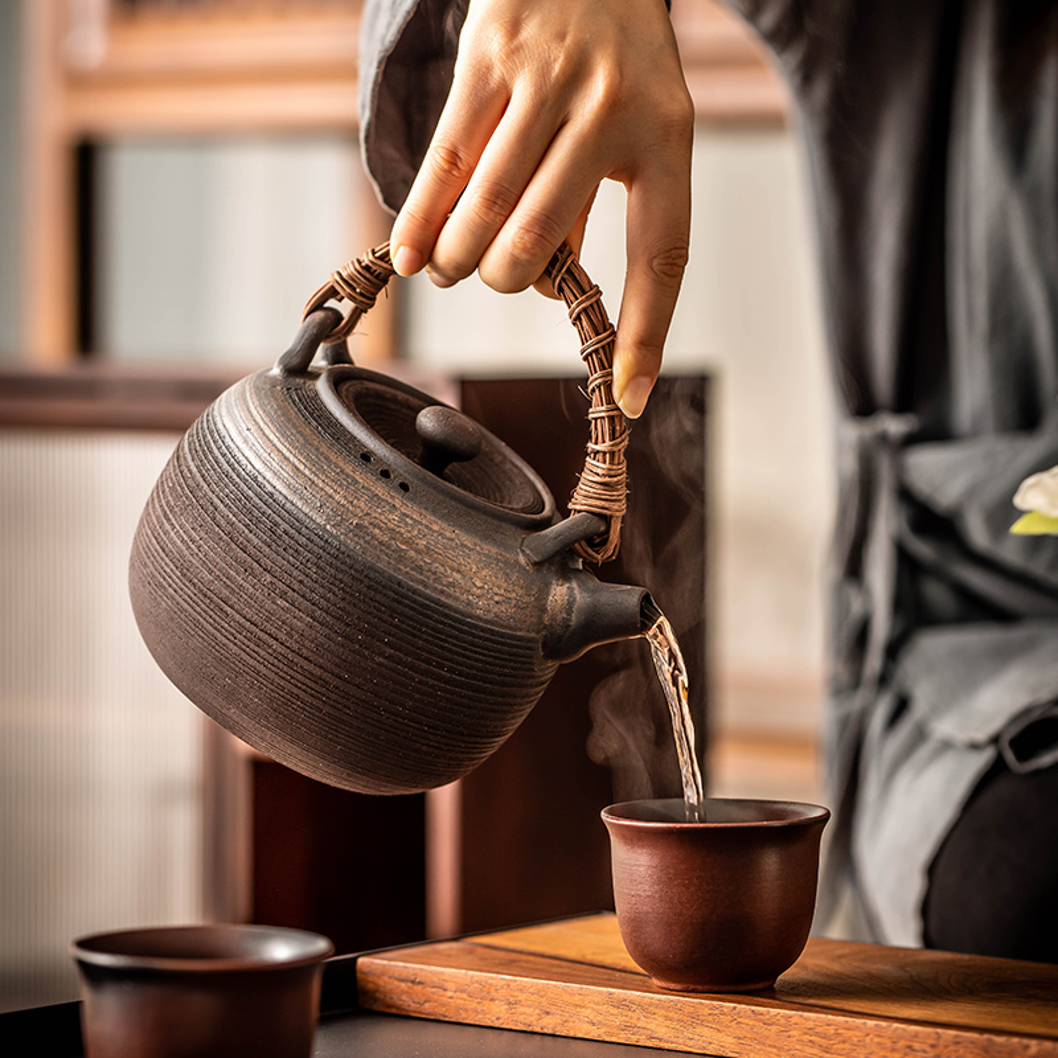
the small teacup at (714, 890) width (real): 6.6 cm
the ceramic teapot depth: 73.5 cm
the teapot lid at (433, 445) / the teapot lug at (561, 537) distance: 5.7 cm
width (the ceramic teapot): 15.6 cm
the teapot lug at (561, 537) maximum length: 2.8 cm
